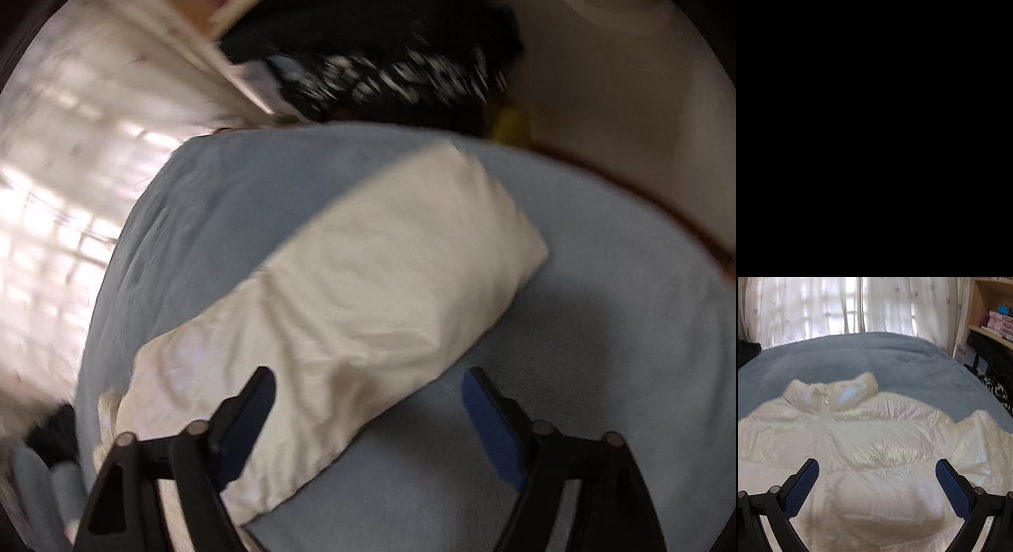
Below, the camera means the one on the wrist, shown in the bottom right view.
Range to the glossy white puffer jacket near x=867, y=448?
9.0 inches.

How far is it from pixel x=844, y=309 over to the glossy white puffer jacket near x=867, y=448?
approx 42.4 inches

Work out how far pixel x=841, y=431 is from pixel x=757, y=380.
approx 20.2 inches

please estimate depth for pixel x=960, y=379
It's about 19.6 inches away.

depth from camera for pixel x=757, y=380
About 17.0 inches.

